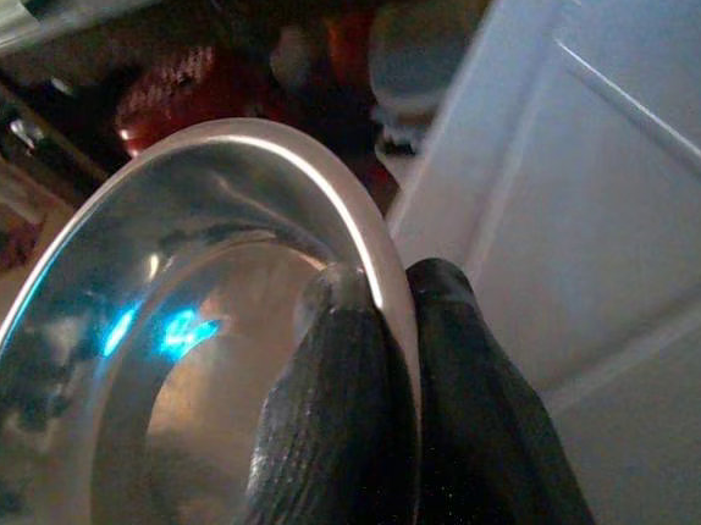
Depth to point column 196, row 416, please. A rough figure will do. Write numbers in words.
Answer:
fifteen centimetres
Depth to point column 327, row 215, please. A rough figure will do. Write numbers in words.
Answer:
ten centimetres
Depth to point column 217, row 27, please. A rough figure will do. Write numbers in words.
Answer:
fifty centimetres
Depth to point column 86, row 247, please. A rough figure will do. Write numbers in words.
Answer:
sixteen centimetres
Depth to point column 238, row 437, please. A rough figure will do. Write numbers in words.
Answer:
fourteen centimetres
Depth to point column 375, row 39, please. A rough figure will do. Write numbers in words.
Answer:
ninety-six centimetres
How far is point column 126, row 398 from where the picture was taken? A rough figure will do. Write numbers in words.
Answer:
seventeen centimetres
